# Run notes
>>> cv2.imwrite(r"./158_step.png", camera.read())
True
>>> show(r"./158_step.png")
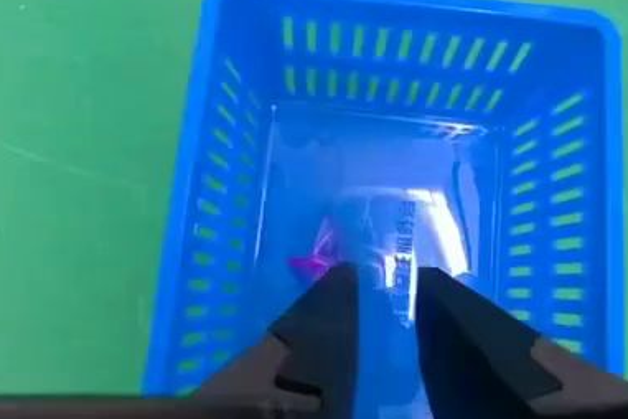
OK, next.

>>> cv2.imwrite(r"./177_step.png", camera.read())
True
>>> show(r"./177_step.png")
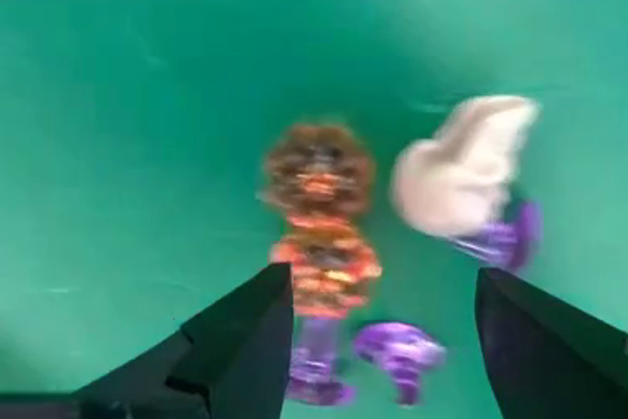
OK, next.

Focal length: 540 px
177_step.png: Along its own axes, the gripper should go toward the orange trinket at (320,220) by 0.014 m to the left and 0.011 m up.
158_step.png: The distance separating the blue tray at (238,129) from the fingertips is 0.078 m.
